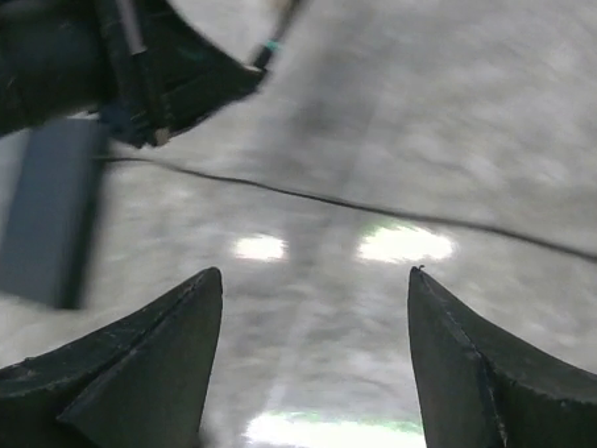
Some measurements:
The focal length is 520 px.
Given pixel <299, 290> and pixel <67, 75>, return the one farther from the camera. Answer: pixel <299, 290>
How far is pixel <301, 110> away from pixel <77, 9>, in inches? Answer: 6.8 inches
Which has the larger distance to the camera, pixel <301, 110> or pixel <27, 90>? Answer: pixel <301, 110>
